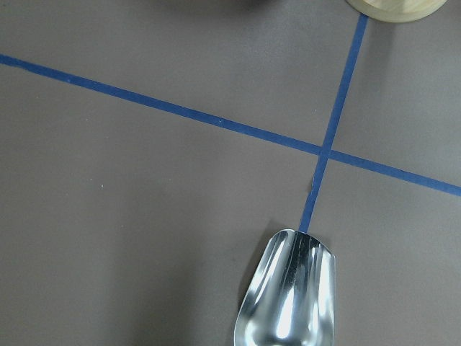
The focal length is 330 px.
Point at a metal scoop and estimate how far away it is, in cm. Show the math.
Location: (287, 309)
Opposite edges: (249, 287), (334, 287)
Apparent span = 334 − 249 = 85 px
Actual span ≈ 8.7 cm
Distance from the camera = focal length × actual span ÷ apparent span = 330 × 8.7 ÷ 85 = 33.8 cm
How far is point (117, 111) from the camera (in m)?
0.36
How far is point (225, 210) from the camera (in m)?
0.35
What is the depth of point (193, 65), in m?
0.36
